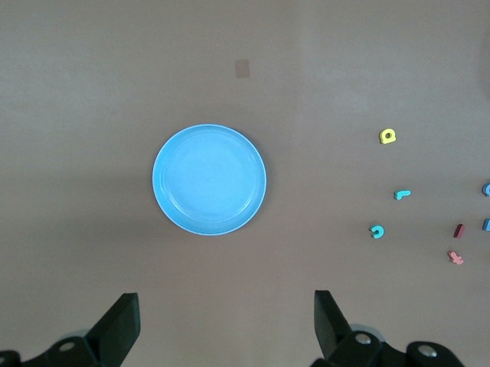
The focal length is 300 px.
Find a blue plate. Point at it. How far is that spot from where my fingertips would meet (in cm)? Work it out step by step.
Where the fingertips would meet: pixel (228, 298), depth ≈ 16.4 cm
Blue plate: pixel (210, 179), depth ≈ 53.7 cm
Forward = object depth - fingertip depth = 53.7 - 16.4 = 37.3 cm
Right of the fingertips ≈ -5.7 cm
Down from the fingertips ≈ -7.6 cm
Total distance = √(forward² + right² + down²) = √(37.3² + (-5.7)² + (-7.6)²) = 38.5 cm
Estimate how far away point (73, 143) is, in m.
0.519
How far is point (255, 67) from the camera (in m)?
0.506
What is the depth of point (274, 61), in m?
0.505
